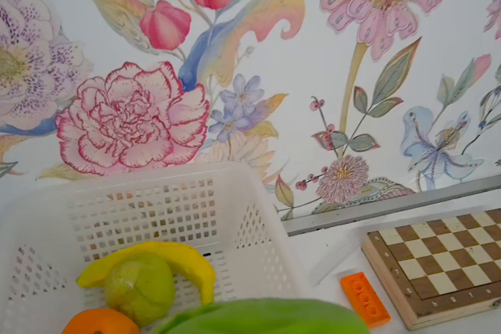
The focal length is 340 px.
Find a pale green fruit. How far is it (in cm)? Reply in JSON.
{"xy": [140, 287], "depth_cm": 32.8}
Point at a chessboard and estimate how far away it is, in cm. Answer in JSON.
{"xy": [466, 258], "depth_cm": 43.4}
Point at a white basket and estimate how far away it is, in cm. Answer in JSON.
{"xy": [145, 175], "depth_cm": 38.7}
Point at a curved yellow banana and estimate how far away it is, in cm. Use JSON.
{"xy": [166, 251], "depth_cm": 39.0}
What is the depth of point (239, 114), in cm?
39.1
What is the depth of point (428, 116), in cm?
49.7
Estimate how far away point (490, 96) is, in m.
0.51
